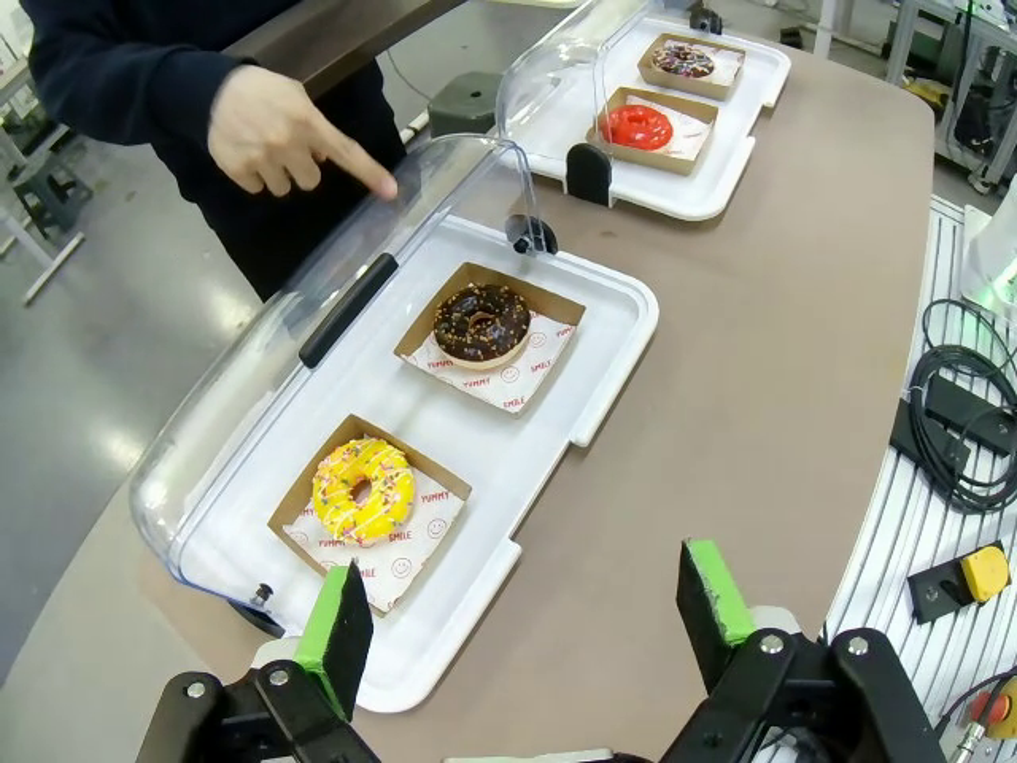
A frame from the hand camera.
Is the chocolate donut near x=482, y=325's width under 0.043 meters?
No
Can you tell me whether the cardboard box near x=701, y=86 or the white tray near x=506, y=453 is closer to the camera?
The white tray
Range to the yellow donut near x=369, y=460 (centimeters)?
48.6 centimeters
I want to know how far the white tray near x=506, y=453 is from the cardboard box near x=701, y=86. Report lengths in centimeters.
59.0 centimeters
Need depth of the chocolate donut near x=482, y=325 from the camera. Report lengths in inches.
21.3 inches
